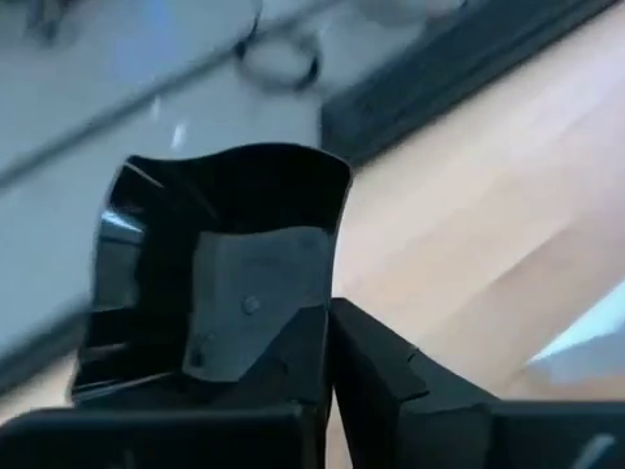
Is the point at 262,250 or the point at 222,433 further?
the point at 262,250

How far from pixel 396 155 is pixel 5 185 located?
1536 millimetres

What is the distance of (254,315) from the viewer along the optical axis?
0.126 meters

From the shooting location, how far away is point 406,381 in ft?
0.213

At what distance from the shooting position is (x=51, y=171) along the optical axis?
1.377 meters

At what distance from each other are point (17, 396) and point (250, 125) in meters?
1.273

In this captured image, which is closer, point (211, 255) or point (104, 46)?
point (211, 255)

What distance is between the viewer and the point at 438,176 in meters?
0.294

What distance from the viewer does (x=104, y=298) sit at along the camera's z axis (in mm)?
126

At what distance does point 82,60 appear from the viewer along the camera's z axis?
1.614 m

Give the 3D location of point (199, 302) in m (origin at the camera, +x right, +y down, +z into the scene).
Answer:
(-0.035, 0.021, 0.127)

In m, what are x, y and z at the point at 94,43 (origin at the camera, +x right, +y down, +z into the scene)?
(-0.890, -0.778, 1.654)

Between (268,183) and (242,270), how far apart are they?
0.092 ft

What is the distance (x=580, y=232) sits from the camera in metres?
0.270

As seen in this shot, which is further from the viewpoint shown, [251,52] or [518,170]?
[251,52]

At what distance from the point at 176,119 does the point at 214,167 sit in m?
1.445

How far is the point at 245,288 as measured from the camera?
0.418 ft

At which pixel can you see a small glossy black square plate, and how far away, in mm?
(215, 282), 129 mm
